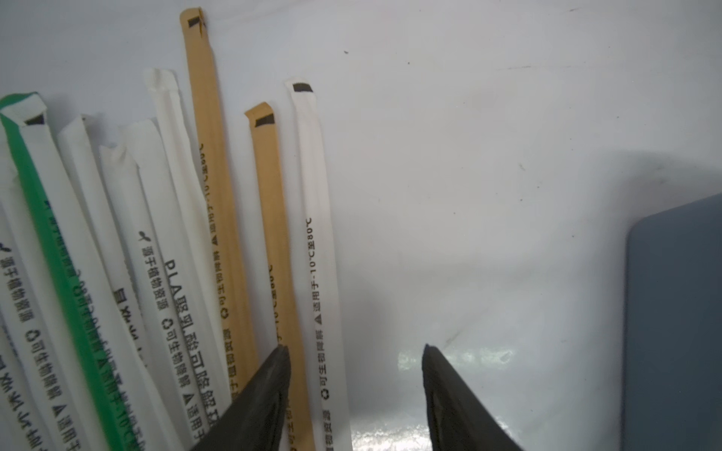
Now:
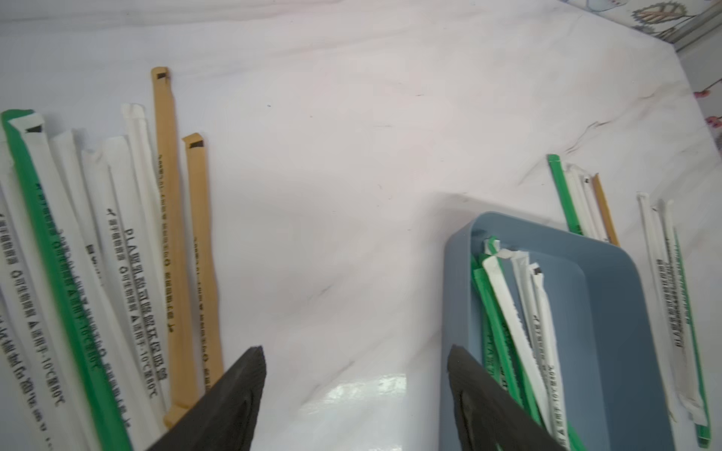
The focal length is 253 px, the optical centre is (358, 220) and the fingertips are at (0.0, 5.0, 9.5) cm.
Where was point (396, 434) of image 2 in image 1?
out of view
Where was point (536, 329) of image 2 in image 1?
out of view
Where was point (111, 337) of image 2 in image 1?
[157, 429]
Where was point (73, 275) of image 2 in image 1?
[100, 339]
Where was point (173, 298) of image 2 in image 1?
[237, 370]
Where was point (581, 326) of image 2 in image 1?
out of view
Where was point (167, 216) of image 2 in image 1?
[218, 239]
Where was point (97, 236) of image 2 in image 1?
[129, 274]
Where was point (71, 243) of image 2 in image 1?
[93, 290]
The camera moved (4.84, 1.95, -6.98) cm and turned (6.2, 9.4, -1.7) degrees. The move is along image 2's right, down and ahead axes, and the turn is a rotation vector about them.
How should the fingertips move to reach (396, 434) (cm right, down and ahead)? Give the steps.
Same point in image 1: out of view, so can't triangulate
Depth by eye ≈ 17.7 cm
Right of the camera ≈ 2.7 cm
Down from the camera ≈ 14.1 cm
Offset = (right, down, depth) − fingertips = (2.7, 14.1, 17.7) − (0.0, 5.0, 9.5) = (2.7, 9.1, 8.2) cm
Between the fingers? no
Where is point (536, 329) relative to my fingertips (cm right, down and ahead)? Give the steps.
Same point in image 1: out of view, so can't triangulate
Depth by eye ≈ 21.6 cm
Right of the camera ≈ 15.2 cm
Down from the camera ≈ 8.8 cm
Offset = (right, down, depth) − fingertips = (15.2, 8.8, 21.6) − (0.0, 5.0, 9.5) = (15.2, 3.8, 12.1) cm
Between the fingers? no
